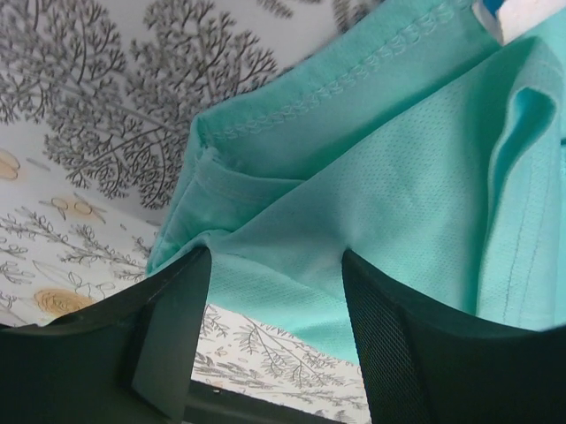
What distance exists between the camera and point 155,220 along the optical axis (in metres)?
0.142

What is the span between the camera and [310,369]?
0.245 metres

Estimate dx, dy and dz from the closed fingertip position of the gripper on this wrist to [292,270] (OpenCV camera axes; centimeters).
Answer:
(0.8, 0.6, 0.0)

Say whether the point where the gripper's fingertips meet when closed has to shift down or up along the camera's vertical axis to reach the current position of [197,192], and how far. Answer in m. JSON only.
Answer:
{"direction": "up", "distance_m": 0.026}

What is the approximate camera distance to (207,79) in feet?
0.321

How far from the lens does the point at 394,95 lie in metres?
0.100

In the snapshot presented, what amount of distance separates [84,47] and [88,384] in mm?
85

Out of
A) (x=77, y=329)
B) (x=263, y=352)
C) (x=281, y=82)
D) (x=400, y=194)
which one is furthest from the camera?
(x=263, y=352)

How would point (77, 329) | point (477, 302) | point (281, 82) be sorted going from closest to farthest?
point (77, 329), point (281, 82), point (477, 302)

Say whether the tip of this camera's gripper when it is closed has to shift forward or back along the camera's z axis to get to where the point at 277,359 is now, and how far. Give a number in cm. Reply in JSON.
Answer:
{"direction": "forward", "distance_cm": 8.5}

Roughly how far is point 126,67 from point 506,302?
0.565 feet

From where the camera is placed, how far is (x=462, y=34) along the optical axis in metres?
0.087

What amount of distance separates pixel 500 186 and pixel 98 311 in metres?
0.125

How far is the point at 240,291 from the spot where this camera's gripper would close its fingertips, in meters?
0.025

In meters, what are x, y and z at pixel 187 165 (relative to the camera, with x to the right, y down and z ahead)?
(-0.029, -0.016, 0.115)

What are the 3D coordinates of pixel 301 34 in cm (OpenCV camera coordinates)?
(0.6, -4.6, 8.8)

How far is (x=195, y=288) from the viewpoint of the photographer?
12.6 cm

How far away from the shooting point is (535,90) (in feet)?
0.298

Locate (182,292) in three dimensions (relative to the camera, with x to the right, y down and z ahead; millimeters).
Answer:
(-30, 25, 110)

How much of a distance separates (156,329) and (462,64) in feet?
0.350

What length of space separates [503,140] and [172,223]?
113mm

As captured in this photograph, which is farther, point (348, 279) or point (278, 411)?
point (278, 411)

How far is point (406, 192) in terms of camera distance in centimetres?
12.2

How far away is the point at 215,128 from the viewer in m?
0.108

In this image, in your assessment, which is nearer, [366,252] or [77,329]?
[77,329]

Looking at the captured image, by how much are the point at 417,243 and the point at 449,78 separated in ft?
0.217

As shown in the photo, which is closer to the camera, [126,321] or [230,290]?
[126,321]
